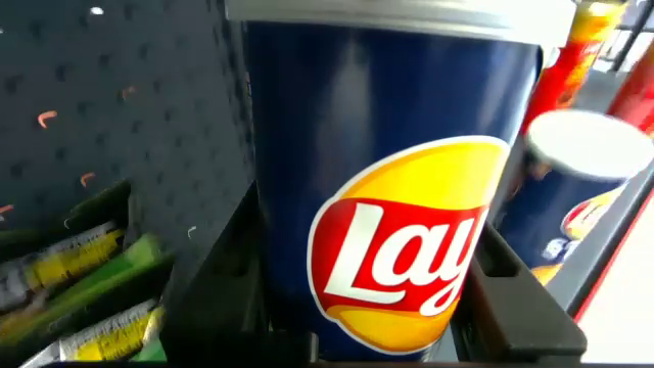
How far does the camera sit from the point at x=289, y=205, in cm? 6.1 centimetres
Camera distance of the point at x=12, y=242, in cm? 20.8 centimetres
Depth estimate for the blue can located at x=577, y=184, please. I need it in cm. 22.7 centimetres
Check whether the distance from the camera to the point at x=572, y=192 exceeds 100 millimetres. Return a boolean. True
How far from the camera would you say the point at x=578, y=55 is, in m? 0.467 metres
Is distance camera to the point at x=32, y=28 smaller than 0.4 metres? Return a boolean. True
